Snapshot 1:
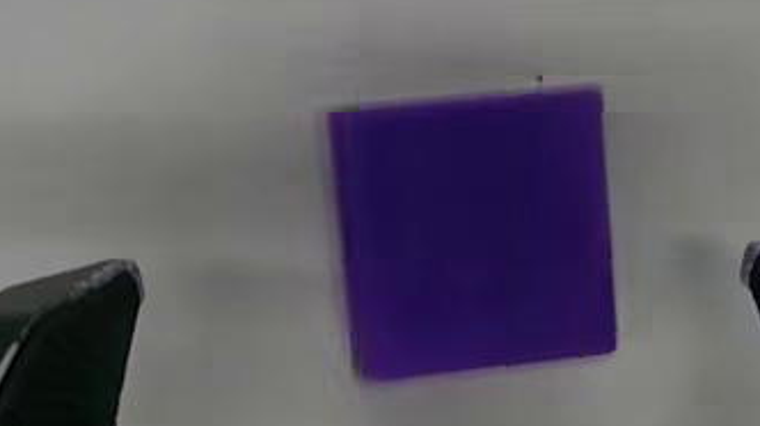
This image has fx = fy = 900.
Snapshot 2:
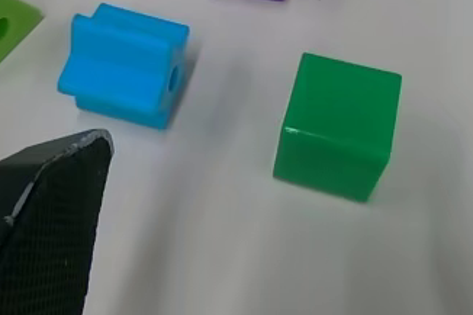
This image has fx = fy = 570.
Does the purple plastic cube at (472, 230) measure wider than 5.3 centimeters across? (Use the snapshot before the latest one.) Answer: nope
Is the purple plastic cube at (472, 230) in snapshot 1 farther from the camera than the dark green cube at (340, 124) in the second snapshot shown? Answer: nope
